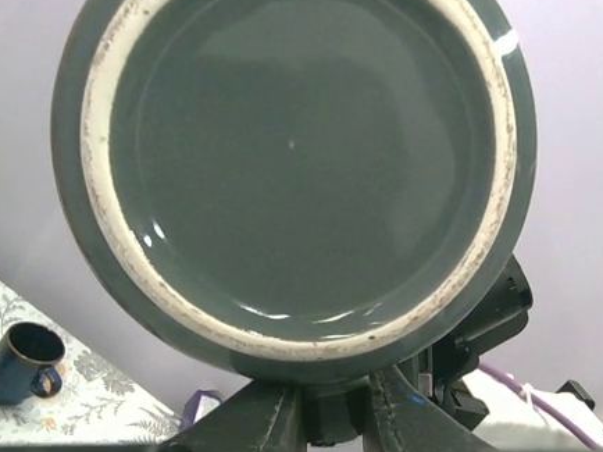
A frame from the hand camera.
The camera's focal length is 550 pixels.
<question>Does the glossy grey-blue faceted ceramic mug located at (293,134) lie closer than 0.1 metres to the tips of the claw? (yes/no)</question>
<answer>yes</answer>
